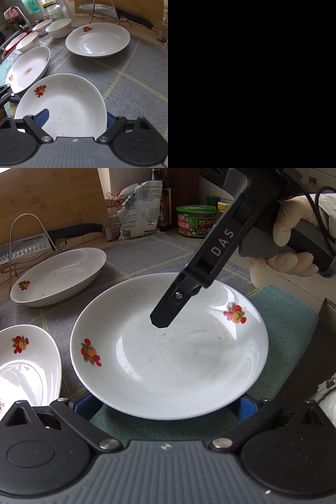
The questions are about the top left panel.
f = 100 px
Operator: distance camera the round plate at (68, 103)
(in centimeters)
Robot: about 17.7 centimeters
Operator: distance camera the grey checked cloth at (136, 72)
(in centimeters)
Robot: about 18.7 centimeters
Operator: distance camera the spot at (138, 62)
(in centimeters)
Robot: about 20.0 centimeters
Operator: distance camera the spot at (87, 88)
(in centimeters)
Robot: about 16.1 centimeters
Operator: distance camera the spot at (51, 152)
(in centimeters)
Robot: about 4.0 centimeters
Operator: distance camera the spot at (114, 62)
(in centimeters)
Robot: about 21.4 centimeters
